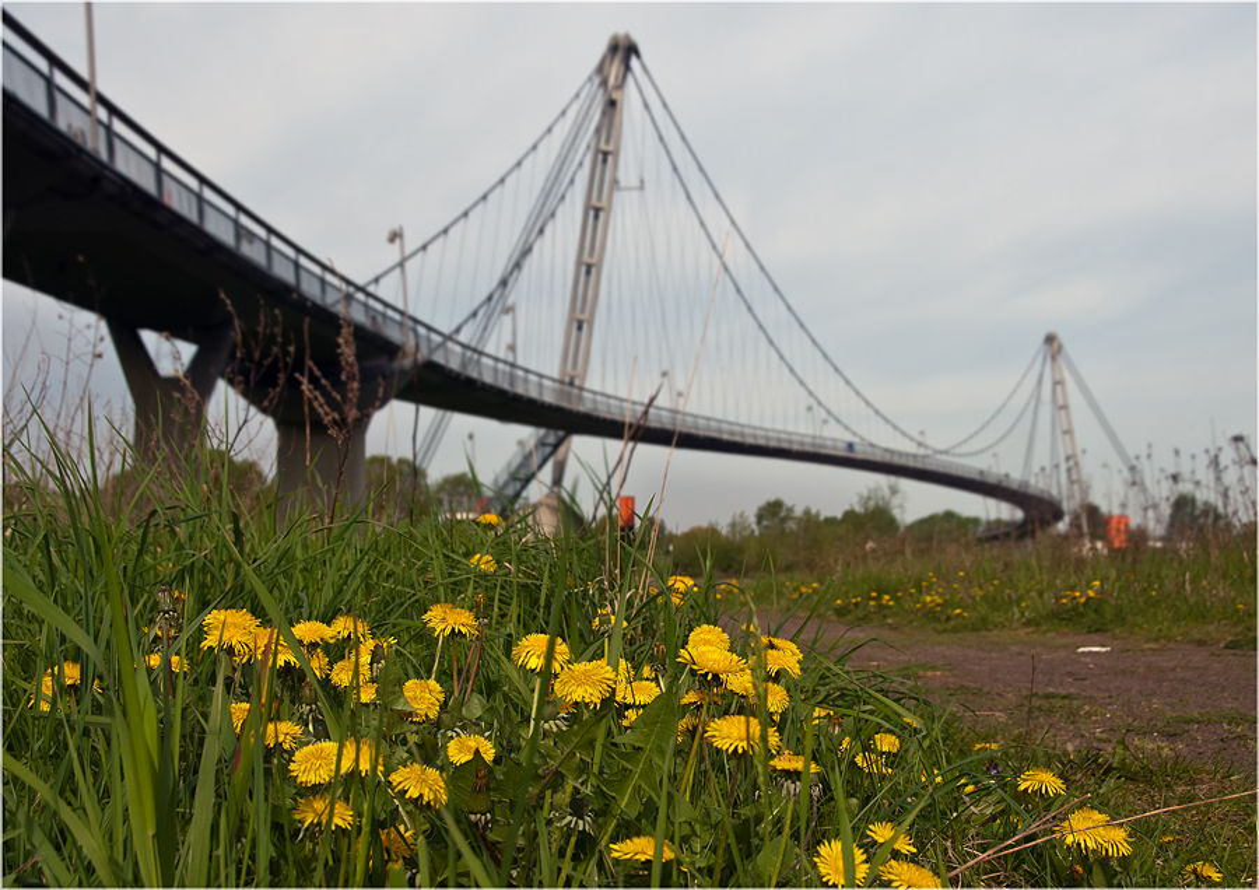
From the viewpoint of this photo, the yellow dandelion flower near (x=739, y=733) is 47 centimeters away.
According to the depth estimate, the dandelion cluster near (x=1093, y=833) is 50 centimeters from the camera.
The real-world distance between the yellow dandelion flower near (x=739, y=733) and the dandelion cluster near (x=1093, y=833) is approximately 21 centimeters.
